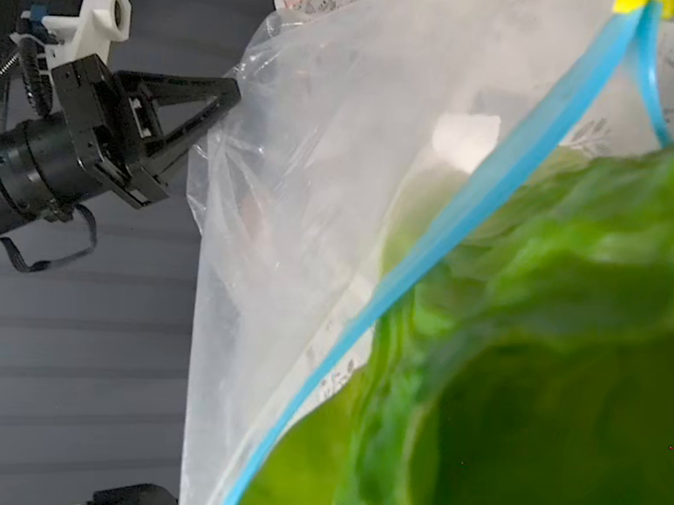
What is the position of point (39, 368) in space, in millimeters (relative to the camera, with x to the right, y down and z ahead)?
(-345, 124, 710)

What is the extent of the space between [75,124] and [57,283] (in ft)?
1.351

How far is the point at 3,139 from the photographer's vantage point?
35.1cm

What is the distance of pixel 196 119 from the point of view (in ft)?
1.258

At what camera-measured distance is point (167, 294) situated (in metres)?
0.748

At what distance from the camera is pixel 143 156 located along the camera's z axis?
36.3 cm

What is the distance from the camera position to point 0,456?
71.2cm

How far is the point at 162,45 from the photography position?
2.301 ft

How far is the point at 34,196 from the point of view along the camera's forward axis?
358mm

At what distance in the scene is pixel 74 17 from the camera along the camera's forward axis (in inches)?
15.03

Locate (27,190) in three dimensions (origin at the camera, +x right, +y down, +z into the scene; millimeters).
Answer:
(-182, -35, 355)

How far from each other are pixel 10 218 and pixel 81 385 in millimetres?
417
